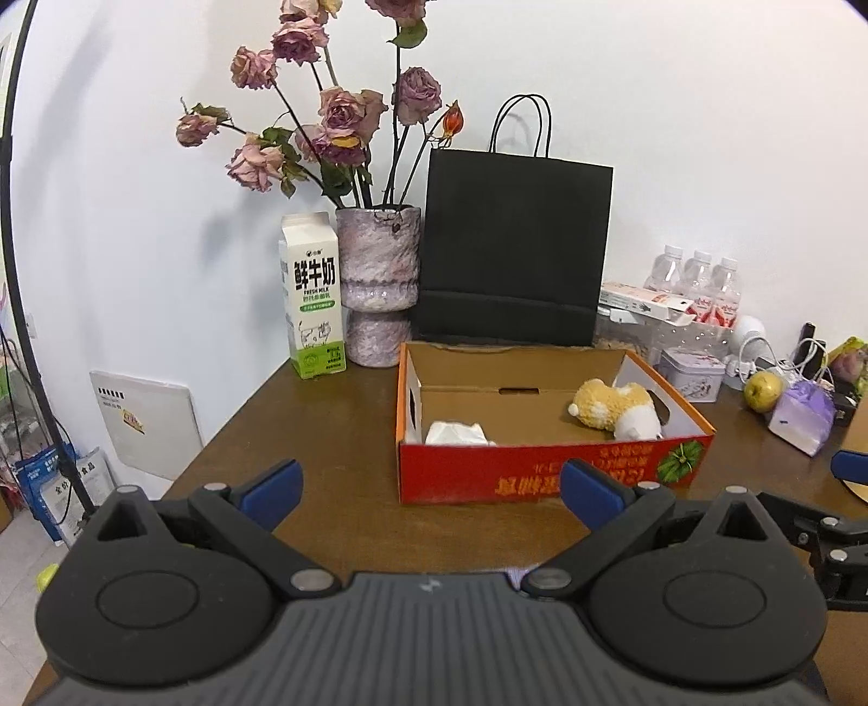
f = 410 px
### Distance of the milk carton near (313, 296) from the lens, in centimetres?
The milk carton near (313, 296) sits about 53.5 cm away.

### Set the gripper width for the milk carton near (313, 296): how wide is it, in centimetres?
Around 7.7 cm, I'd say.

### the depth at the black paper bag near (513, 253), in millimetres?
Depth: 527 mm.

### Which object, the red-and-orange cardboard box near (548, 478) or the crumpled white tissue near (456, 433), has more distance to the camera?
My answer is the crumpled white tissue.

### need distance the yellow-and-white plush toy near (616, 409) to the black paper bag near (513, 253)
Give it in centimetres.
The distance is about 24.4 cm.

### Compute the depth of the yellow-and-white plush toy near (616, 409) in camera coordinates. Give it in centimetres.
Roughly 44.3 cm from the viewpoint.

